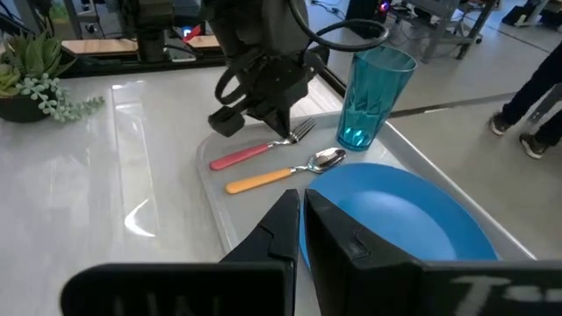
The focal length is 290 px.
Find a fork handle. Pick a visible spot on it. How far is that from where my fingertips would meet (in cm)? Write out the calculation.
Where the fingertips would meet: at (306, 204), depth ≈ 10.9 cm
Fork handle: at (242, 154), depth ≈ 43.6 cm
Forward = object depth - fingertip depth = 43.6 - 10.9 = 32.7 cm
Right of the fingertips ≈ -6.6 cm
Down from the fingertips ≈ -1.9 cm
Total distance = sqrt(forward^2 + right^2 + down^2) = sqrt(32.7^2 + (-6.6)^2 + (-1.9)^2) = 33.4 cm
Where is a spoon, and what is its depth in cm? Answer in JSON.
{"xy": [327, 158], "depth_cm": 44.5}
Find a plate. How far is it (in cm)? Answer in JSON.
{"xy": [397, 203], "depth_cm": 40.7}
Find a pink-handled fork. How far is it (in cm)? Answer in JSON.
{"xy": [299, 132], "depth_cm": 49.6}
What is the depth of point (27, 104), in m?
0.41
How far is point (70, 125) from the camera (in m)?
0.45
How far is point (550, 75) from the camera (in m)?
1.80
